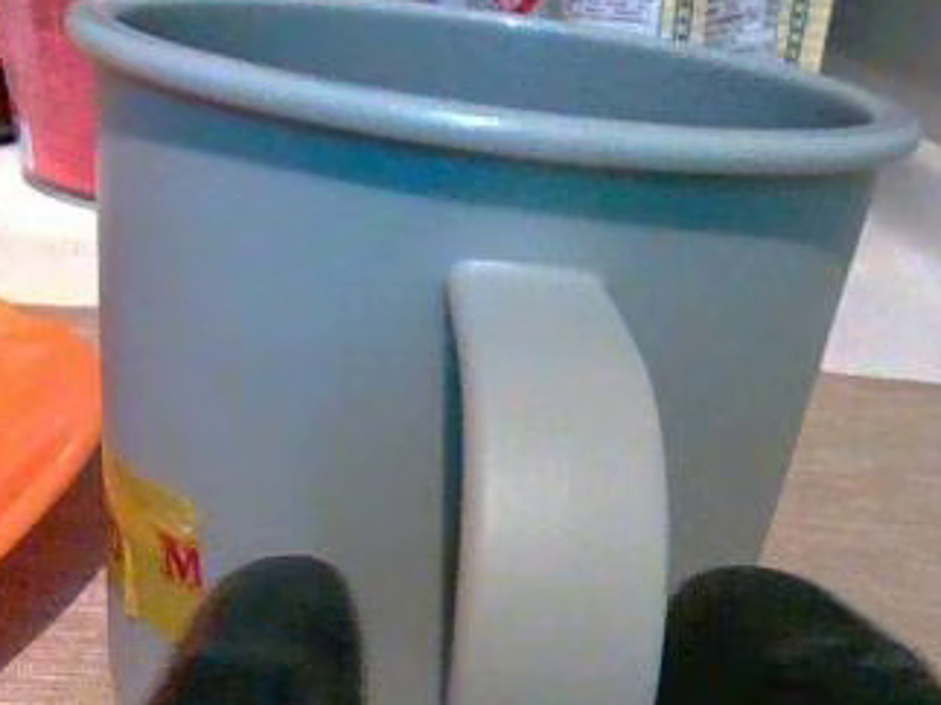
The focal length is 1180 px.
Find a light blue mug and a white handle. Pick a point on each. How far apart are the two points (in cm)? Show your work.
Light blue mug: at (470, 292), depth ≈ 9.5 cm
White handle: at (560, 581), depth ≈ 7.8 cm
Gap across the image ≈ 2.3 cm
Depth gap = 9.5 - 7.8 = 1.7 cm
Total distance = √(gap across the image² + depth gap²) = √(2.3² + 1.7²) = 2.9 cm
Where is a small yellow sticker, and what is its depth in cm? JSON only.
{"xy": [152, 522], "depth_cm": 12.8}
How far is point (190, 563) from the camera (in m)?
0.125
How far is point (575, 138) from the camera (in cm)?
9.4
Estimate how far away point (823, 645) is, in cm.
8.2
